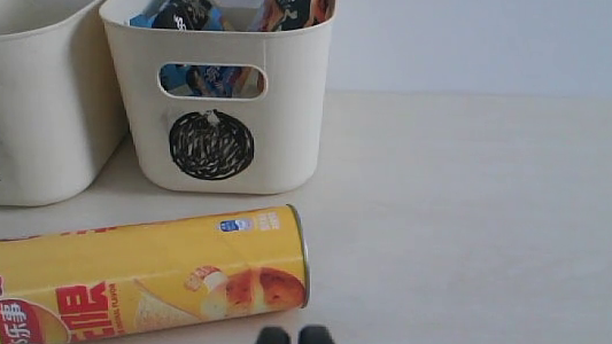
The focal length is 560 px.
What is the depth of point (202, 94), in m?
0.508
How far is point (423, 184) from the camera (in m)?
0.503
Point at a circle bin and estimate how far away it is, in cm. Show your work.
Pixel: (274, 124)
Endpoints: (118, 78), (325, 78)
Span in pixels = 325 - 118 = 207 px
True span ~ 15.7 cm
Distance = focal length * true span / span in pixels = 560 * 15.7 / 207 = 42.5 cm
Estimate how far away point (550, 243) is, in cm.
43.5
